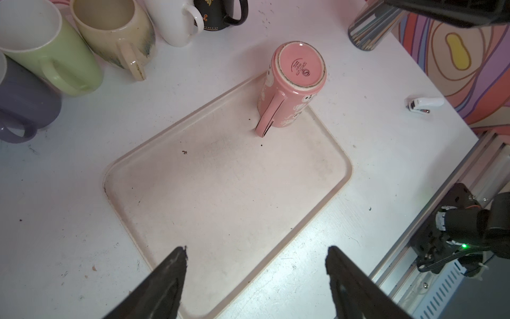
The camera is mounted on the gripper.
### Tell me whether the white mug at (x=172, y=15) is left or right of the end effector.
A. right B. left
B

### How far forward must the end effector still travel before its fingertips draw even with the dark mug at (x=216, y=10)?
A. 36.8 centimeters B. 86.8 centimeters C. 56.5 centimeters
A

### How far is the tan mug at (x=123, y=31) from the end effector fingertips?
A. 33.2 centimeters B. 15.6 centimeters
A

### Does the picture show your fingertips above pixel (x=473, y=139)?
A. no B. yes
A

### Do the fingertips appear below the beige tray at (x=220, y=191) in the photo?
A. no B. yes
B

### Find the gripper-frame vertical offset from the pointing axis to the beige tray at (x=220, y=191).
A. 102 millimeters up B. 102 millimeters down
B

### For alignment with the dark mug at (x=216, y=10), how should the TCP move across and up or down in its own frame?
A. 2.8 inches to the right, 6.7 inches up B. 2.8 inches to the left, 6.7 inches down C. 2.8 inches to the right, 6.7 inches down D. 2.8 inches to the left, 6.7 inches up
D

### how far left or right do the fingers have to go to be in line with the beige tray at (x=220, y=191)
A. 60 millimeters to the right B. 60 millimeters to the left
B

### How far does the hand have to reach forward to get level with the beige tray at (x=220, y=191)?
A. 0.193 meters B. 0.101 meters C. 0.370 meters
A

